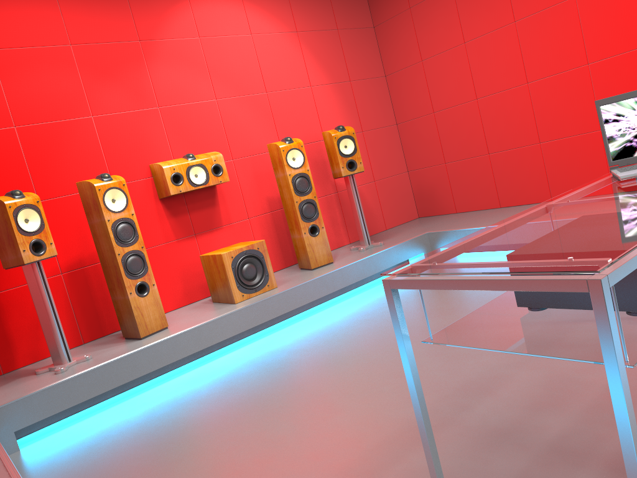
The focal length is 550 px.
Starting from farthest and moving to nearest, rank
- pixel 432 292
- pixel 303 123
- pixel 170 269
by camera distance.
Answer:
pixel 303 123
pixel 170 269
pixel 432 292

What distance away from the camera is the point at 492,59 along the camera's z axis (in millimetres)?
4700

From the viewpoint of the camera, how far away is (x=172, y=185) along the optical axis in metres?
3.96

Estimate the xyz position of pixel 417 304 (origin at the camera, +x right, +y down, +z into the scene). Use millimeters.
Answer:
(638, 422, 3547)

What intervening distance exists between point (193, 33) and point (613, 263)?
408cm

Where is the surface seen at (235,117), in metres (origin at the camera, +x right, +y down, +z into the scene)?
(-0.69, -1.01, 4.56)

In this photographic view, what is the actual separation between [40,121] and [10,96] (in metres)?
0.22

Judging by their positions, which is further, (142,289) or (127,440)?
(142,289)

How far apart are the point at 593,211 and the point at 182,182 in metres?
3.07

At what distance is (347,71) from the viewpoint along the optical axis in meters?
5.34

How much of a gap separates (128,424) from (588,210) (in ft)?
7.63

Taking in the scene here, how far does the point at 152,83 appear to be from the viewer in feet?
13.6

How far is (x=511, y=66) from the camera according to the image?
4.59 meters

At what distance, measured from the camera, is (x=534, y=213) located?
5.57 feet

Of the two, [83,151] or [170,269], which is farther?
[170,269]

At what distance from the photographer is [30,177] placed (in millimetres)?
3616

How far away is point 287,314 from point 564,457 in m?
2.62

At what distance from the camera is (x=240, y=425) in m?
2.41

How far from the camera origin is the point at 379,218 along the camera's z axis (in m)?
5.48

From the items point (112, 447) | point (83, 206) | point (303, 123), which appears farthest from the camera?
point (303, 123)

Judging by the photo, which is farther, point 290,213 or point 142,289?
point 290,213

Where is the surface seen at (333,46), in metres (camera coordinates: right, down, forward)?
(0.14, -1.83, 5.25)

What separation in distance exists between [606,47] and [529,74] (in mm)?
616
